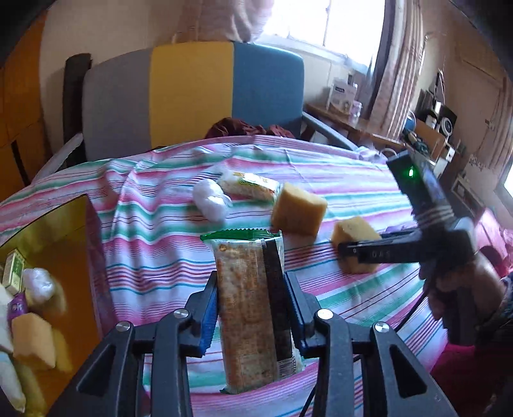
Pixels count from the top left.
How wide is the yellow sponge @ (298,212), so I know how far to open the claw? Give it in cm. around 6.8 cm
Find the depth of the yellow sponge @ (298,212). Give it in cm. around 25.3 cm
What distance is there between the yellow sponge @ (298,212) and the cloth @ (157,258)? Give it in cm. around 18.6 cm
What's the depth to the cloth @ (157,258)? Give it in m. around 0.215 m
